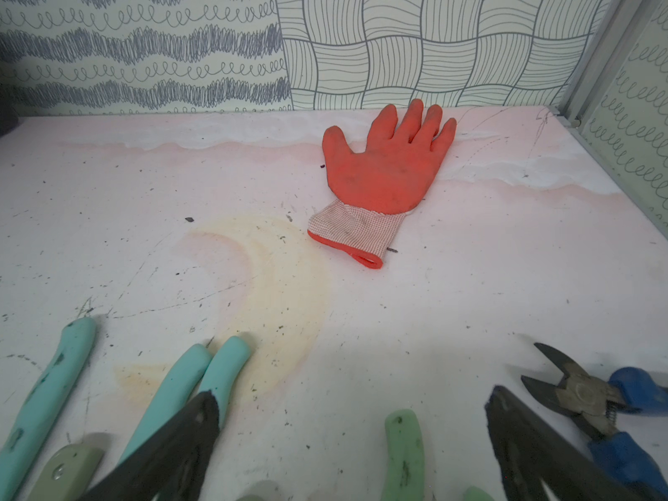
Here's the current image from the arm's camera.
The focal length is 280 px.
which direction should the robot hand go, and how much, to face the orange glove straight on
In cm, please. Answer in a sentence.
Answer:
Aligning the claw with the orange glove in the end effector's frame takes 2.7cm to the right and 2.5cm up.
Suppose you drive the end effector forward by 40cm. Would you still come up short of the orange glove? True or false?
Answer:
false
